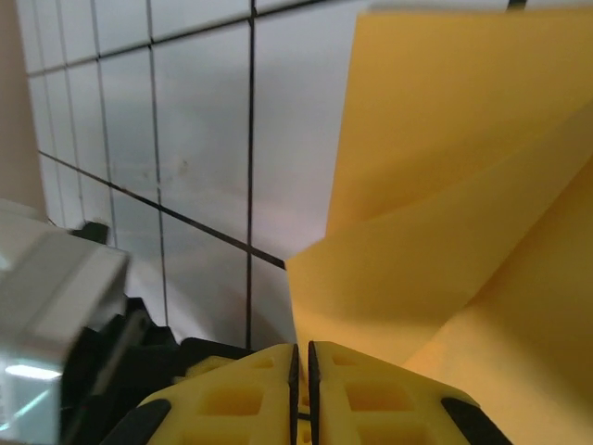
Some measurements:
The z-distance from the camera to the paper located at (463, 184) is 0.093 m.
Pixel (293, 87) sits 0.138 m from the camera.
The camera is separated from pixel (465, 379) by 0.106 m.
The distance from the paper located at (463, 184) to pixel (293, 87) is 0.075 m.
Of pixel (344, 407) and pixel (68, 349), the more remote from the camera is pixel (68, 349).
